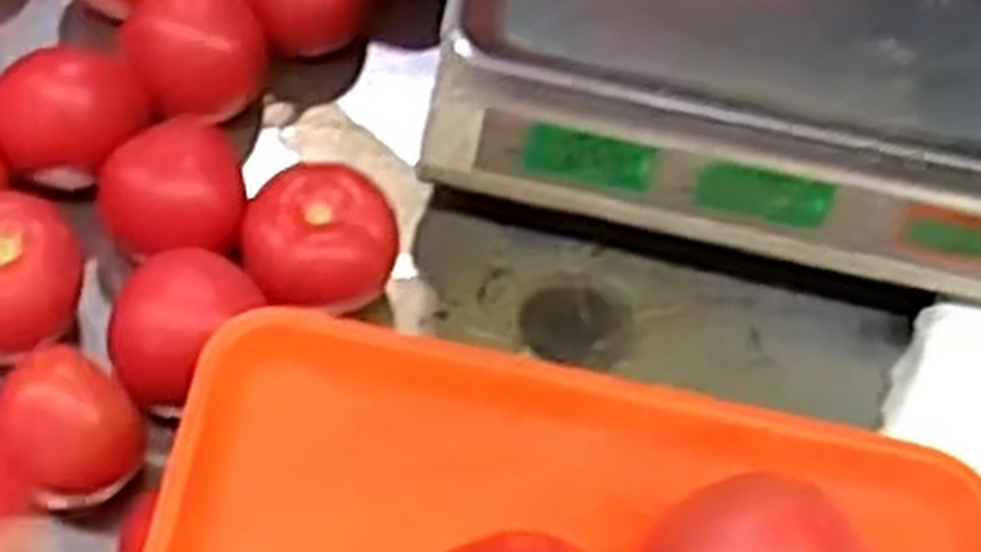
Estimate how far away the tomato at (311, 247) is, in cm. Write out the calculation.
Endpoints: (240, 243), (401, 244)
Physical size ≈ 7.6 cm
Size in pixels = √((401 − 240)² + (244 − 243)²) = 161 px
Focal length ≈ 1410 px
Distance = focal length × physical size / size in pixels = 1410 × 7.6 / 161 = 66.6 cm
